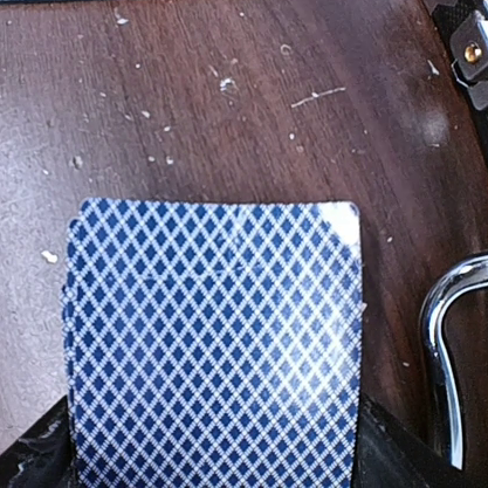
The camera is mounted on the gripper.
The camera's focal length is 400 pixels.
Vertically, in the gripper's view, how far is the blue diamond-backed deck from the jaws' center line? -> Up: 33 mm
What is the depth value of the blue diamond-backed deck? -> Around 78 mm
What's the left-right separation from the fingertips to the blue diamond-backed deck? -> Left: 1 mm
